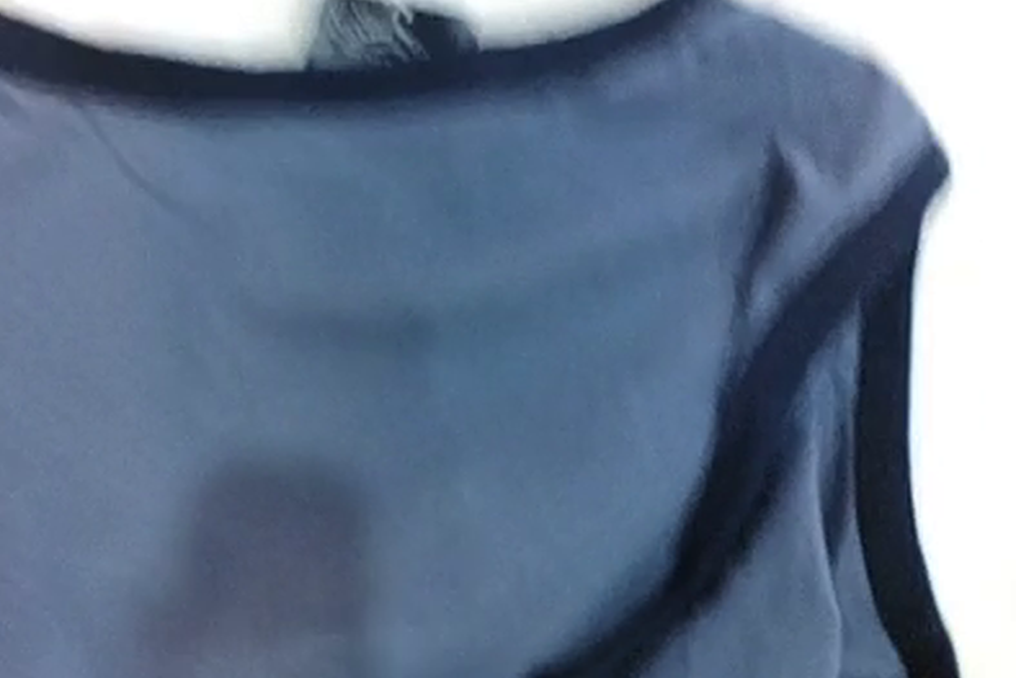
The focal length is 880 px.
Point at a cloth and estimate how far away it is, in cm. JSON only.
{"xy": [400, 442], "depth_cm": 19.0}
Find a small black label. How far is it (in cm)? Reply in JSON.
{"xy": [367, 29], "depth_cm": 20.9}
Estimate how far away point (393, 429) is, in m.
0.191
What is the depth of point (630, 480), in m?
0.197
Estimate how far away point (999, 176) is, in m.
0.241
